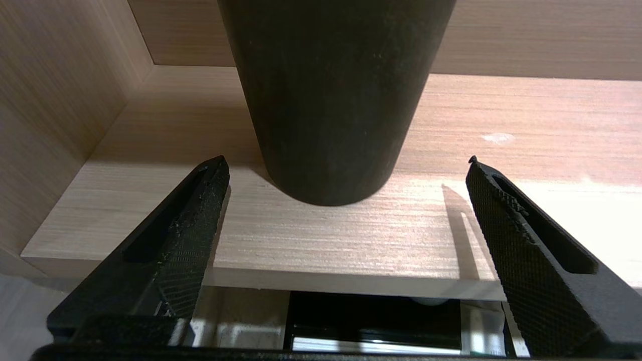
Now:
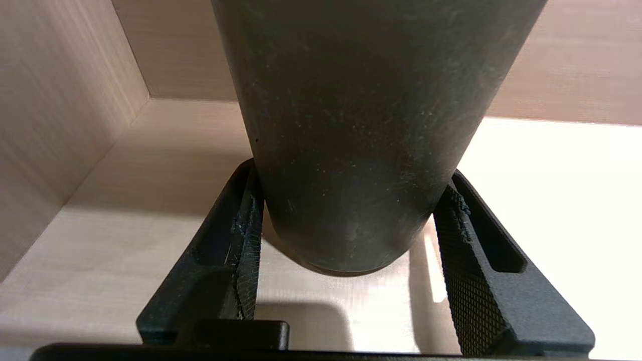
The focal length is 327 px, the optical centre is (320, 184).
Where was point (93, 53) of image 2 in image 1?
[101, 20]
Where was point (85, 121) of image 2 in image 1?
[99, 84]
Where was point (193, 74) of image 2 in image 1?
[193, 41]
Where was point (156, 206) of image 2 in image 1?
[169, 158]
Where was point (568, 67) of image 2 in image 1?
[542, 24]
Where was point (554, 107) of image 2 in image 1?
[531, 63]
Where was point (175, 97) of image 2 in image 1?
[177, 63]
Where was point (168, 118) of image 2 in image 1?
[173, 83]
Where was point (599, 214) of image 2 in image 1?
[565, 155]
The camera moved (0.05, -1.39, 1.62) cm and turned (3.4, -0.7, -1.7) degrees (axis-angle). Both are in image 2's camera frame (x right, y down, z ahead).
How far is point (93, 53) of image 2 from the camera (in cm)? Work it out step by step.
Match in image 1: (101, 20)
Lens distortion: small
Corrected for the turn = (101, 20) rotated by (-3.4, 0.7, 1.7) degrees = (117, 39)
Disparity in x = 117 − 93 = 24 px
Pixels from centre = 117 − 320 = -203 px
Depth = (focal length × move right − pixels from centre × move ahead) / disparity = (327 × 0.05 − (-203) × 1.62) / 24 = (16.35 − (-328.86)) / 24 = 345.21 / 24 = 14.4 cm
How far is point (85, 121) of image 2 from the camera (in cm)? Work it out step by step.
Match in image 1: (99, 84)
Lens distortion: small
Corrected for the turn = (99, 84) rotated by (-3.4, 0.7, 1.7) degrees = (111, 99)
Disparity in x = 111 − 85 = 26 px
Pixels from centre = 111 − 320 = -209 px
Depth = (focal length × move right − pixels from centre × move ahead) / disparity = (327 × 0.05 − (-209) × 1.62) / 26 = (16.35 − (-338.58)) / 26 = 354.93 / 26 = 13.7 cm
